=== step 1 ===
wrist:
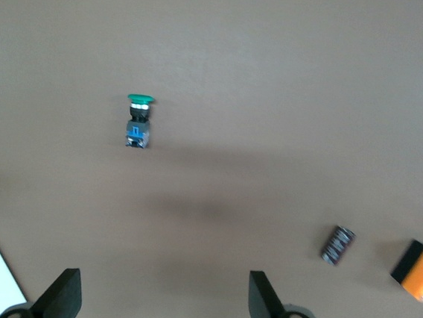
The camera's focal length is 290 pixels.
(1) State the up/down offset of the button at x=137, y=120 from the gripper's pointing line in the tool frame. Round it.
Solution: Up by 11cm.
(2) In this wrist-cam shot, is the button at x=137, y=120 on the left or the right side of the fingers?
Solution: Left.
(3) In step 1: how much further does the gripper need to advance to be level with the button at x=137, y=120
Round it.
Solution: Approximately 29cm.
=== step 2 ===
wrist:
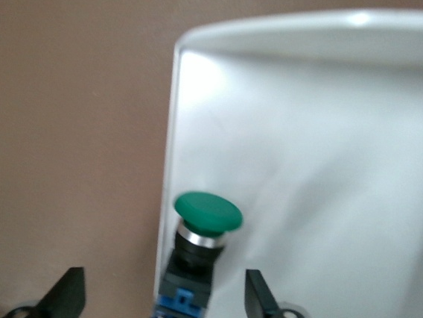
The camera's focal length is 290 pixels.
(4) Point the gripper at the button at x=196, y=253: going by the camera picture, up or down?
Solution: Up.
